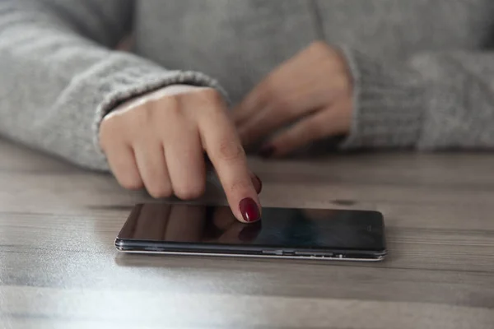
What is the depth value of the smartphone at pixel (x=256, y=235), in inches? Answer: 18.9 inches
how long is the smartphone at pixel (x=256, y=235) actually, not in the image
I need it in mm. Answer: 150 millimeters
